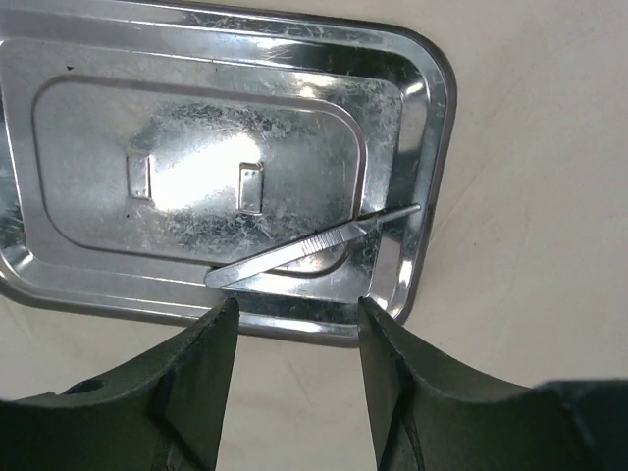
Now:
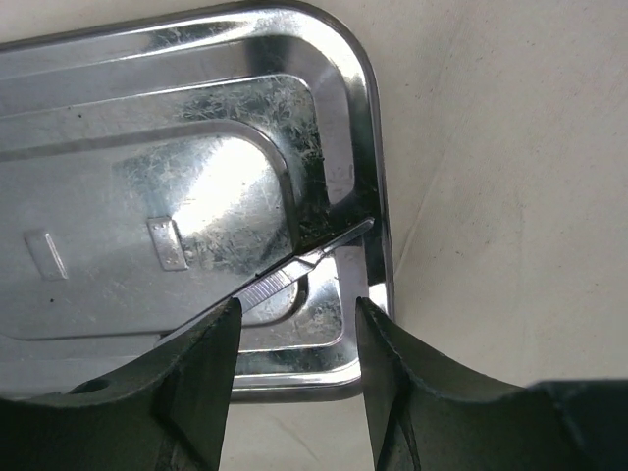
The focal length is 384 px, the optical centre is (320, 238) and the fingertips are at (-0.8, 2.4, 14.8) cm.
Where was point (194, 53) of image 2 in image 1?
[327, 48]
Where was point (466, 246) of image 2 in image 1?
[482, 241]
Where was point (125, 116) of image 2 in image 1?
[254, 79]
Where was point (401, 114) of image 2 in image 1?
[461, 133]
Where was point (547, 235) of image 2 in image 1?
[540, 245]
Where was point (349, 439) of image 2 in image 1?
[344, 391]
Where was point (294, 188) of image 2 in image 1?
[367, 168]
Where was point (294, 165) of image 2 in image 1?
[372, 150]
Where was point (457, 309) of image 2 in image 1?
[462, 289]
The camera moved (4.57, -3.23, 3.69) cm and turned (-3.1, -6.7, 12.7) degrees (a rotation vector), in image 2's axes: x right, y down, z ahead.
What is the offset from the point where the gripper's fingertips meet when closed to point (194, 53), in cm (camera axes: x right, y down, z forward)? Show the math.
Same point in image 1: (327, 48)
Lens distortion: small
With the camera's turn undone = (327, 48) rotated by (3.1, 6.7, -12.7) degrees = (327, 19)
Shift in x = 327 - 194 = 133 px
Pixels from centre = 327 - 320 = 7 px
Depth = (focal length * move right - pixels from centre * move ahead) / shift = (384 * 4.57 - 7 * 3.69) / 133 = (1754.88 - 25.83) / 133 = 1729.05 / 133 = 13.0 cm
Right of the camera = (x - centre x) * depth / focal length = (194 - 320) * 13.0 / 384 = -4.3 cm
Down from the camera = (y - centre y) * depth / focal length = (53 - 238) * 13.0 / 384 = -6.3 cm
Offset = (right, down, depth) - fingertips = (-4.3, -6.3, 13.0) - (-0.8, 2.4, 14.8) = (-3.5, -8.7, -1.8) cm
Between the fingers? no
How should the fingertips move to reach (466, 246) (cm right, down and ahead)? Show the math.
Same point in image 1: (482, 241)
Lens distortion: small
With the camera's turn undone = (482, 241) rotated by (3.1, 6.7, -12.7) degrees = (532, 177)
Shift in y = 177 - 246 = -69 px
Pixels from centre = 177 - 238 = -61 px
Depth = (focal length * move down - pixels from centre * move ahead) / shift = (384 * (-3.23) - (-61) * 3.69) / (-69) = (-1240.32 - (-225.09)) / (-69) = -1015.23 / (-69) = 14.7 cm
Right of the camera = (x - centre x) * depth / focal length = (466 - 320) * 14.7 / 384 = 5.6 cm
Down from the camera = (y - centre y) * depth / focal length = (246 - 238) * 14.7 / 384 = 0.3 cm
Offset = (right, down, depth) - fingertips = (5.6, 0.3, 14.7) - (-0.8, 2.4, 14.8) = (6.4, -2.1, -0.1) cm
Between the fingers? no
